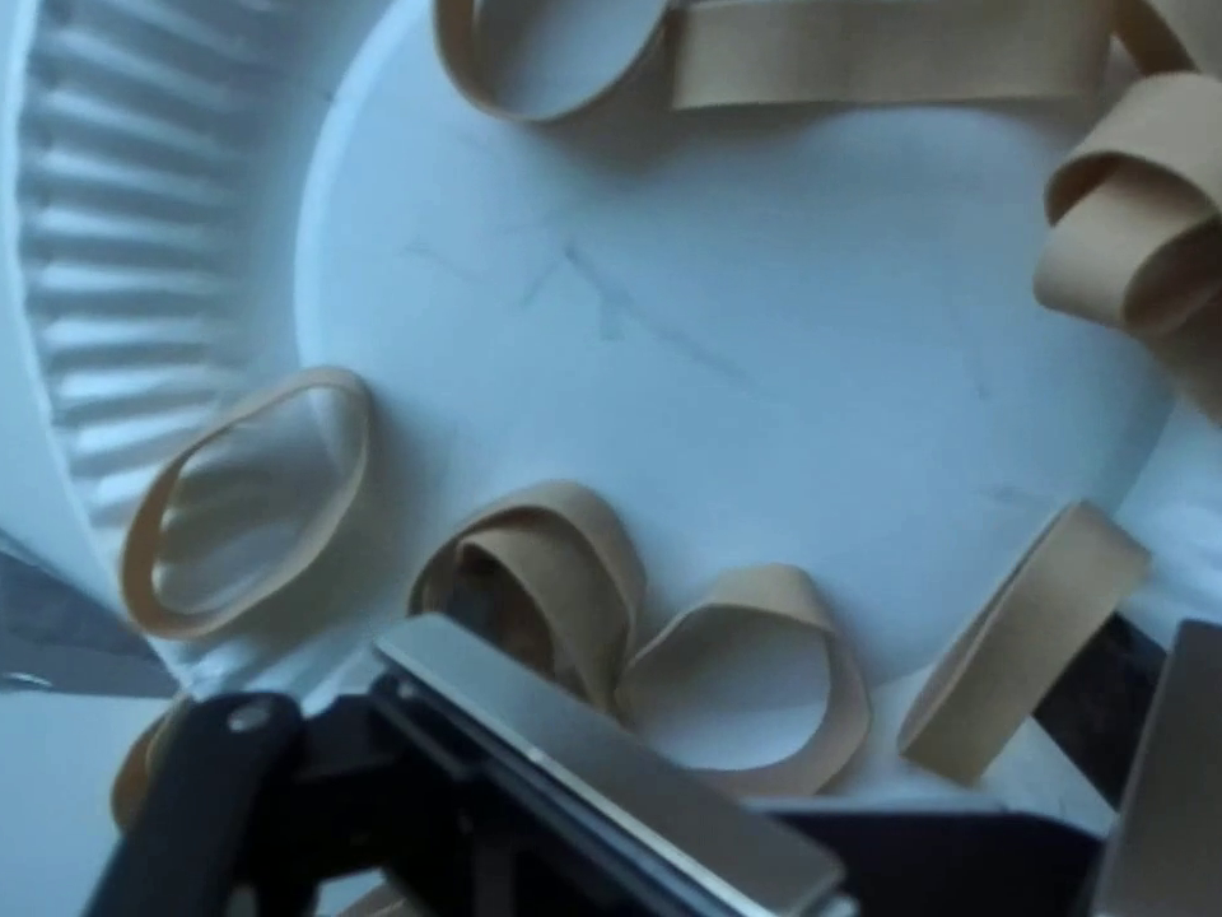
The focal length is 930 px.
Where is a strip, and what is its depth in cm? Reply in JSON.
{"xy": [1081, 568], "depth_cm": 14.4}
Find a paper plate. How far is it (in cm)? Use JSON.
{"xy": [691, 310], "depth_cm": 15.1}
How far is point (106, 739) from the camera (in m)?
0.207
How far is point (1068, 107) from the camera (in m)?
0.132
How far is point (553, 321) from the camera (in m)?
0.155
